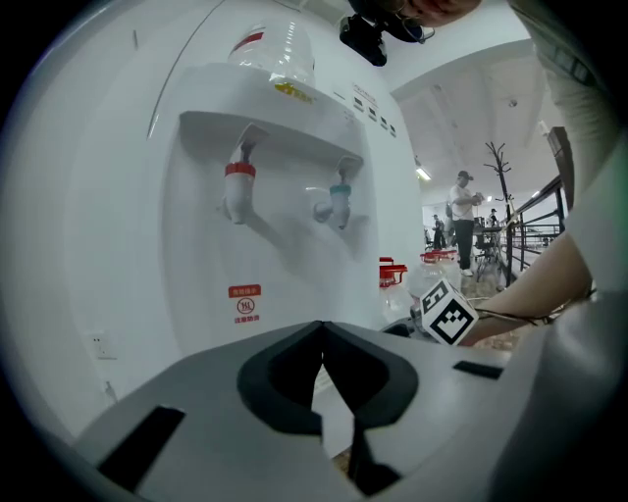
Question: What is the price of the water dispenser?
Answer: The price of the water dispenser cannot be determined from the photo.

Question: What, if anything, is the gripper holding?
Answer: Nothing; it is empty.

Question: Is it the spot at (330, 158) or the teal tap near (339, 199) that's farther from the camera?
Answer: The spot at (330, 158)

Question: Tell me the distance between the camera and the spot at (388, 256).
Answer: About 0.736 m

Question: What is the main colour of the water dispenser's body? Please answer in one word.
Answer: White

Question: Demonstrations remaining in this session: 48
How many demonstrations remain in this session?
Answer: There are 48 demonstrations remaining in this session.

